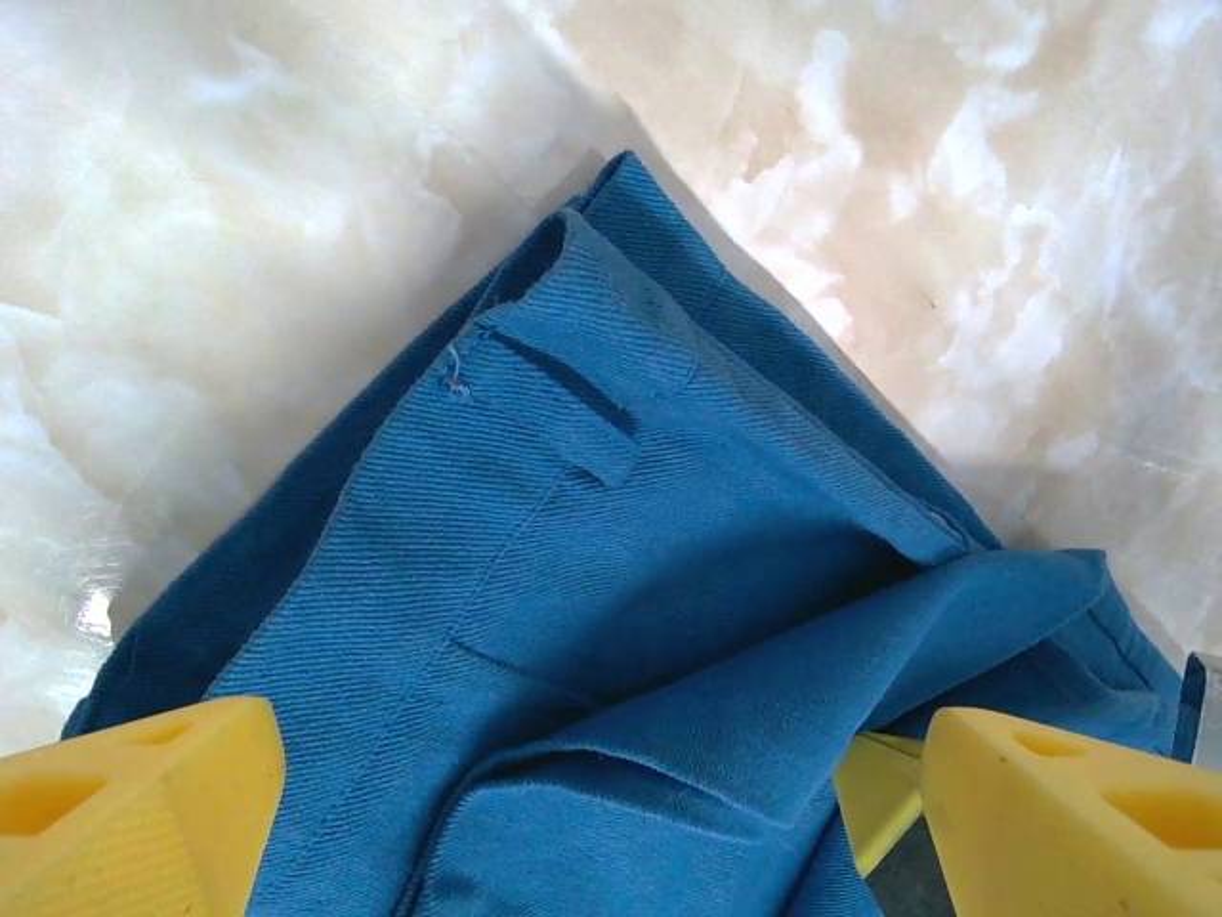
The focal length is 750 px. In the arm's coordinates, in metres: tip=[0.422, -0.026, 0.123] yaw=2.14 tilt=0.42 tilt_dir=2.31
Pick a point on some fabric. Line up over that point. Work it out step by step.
Fabric: at (575, 606)
Spot straight below the gripper: (457, 503)
Offset right in the image: about 0.029 m
Offset up in the image: about -0.038 m
Image right, in the arm's axes = (cos(yaw), sin(yaw)) = (cos(2.14), sin(2.14)) = (-0.539, 0.842)
Image up, in the arm's axes = (-sin(yaw), cos(yaw)) = (-0.842, -0.539)
Move = offset right * image right + offset up * image up = 0.029 * (-0.539, 0.842) + (-0.038) * (-0.842, -0.539) = (0.016, 0.045) m
Target = tip + move = (0.422, -0.026) + (0.016, 0.045) = (0.438, 0.019) m
Distance to move = sqrt(0.016^2 + 0.045^2) = 0.048 m
Lined up to begin with (within 0.02 m)? 0.048 >= 0.02, so no
